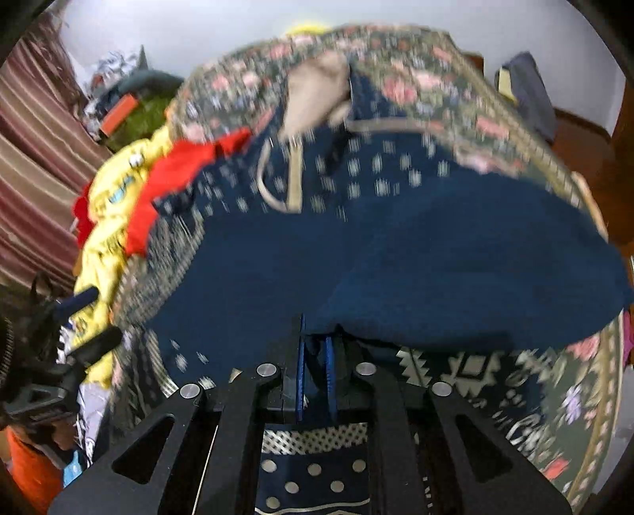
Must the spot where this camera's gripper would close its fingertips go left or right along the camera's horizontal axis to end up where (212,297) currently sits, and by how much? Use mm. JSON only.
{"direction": "left", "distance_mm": 81}

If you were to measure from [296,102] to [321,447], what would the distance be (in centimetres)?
33.9

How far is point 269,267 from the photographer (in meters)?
0.18

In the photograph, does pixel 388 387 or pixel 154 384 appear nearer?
pixel 388 387

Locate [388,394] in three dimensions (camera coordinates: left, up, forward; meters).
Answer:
(-0.023, -0.038, 0.061)

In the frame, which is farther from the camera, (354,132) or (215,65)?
(215,65)

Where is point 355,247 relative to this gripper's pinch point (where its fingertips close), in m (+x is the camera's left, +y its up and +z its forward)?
(-0.030, 0.046, 0.037)

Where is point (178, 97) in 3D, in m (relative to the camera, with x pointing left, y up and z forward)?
(0.319, 0.401, 0.433)

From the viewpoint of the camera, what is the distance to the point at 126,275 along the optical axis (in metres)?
0.37

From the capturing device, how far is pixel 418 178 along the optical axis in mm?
164

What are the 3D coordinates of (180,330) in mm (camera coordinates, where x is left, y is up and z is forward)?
(109, -58, 183)

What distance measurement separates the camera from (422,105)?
0.926ft

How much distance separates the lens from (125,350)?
273 millimetres

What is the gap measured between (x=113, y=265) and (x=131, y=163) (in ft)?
0.76

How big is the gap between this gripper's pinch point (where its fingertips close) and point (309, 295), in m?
0.04

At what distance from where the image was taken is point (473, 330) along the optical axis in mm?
94

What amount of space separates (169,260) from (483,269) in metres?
0.31

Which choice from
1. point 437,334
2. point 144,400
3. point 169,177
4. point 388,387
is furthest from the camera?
point 169,177

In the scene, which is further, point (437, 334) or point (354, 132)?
point (354, 132)

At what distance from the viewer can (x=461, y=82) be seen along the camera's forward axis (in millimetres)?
282

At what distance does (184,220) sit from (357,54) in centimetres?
39.6

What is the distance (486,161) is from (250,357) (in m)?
0.27

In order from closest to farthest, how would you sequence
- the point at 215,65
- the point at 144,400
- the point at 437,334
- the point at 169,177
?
the point at 437,334, the point at 144,400, the point at 169,177, the point at 215,65

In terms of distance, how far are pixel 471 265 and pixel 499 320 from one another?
33 millimetres

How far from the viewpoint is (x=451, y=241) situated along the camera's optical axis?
0.12 m

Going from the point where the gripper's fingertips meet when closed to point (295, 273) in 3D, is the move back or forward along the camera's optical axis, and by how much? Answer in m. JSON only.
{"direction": "forward", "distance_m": 0.045}

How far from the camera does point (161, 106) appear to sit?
3.771 feet
